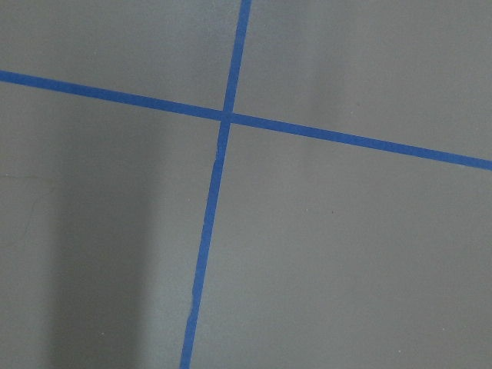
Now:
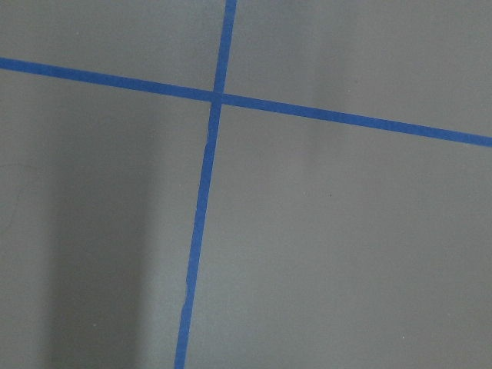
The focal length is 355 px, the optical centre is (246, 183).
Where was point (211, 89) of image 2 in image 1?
[221, 109]
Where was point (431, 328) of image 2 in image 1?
[426, 341]
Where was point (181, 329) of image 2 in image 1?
[185, 339]
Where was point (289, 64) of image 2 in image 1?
[295, 87]
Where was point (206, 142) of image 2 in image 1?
[214, 159]
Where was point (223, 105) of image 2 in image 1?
[232, 124]
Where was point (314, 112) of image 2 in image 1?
[317, 132]
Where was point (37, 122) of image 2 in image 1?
[53, 136]
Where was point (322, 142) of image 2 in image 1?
[325, 161]
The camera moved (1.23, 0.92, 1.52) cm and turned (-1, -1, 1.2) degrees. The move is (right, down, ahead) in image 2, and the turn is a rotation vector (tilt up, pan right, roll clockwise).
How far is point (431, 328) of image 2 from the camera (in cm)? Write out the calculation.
In image 1: (426, 341)
Lens distortion: small
Without the rotation = (426, 341) rotated by (1, 1, -1.2) degrees = (436, 331)
Parallax in x = 436 - 431 = 5 px, too small to triangulate
Depth: about 37.9 cm
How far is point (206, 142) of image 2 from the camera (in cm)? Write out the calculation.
In image 1: (214, 159)
Lens distortion: small
Without the rotation = (214, 159) rotated by (1, 1, -1.2) degrees = (220, 153)
Parallax in x = 220 - 206 = 14 px
Pixels from centre = 220 - 246 = -26 px
Depth = (focal length * move right - pixels from centre * move ahead) / parallax = (355 * 1.23 - (-26) * 1.52) / 14 = (436.65 - (-39.52)) / 14 = 476.17 / 14 = 34.0 cm
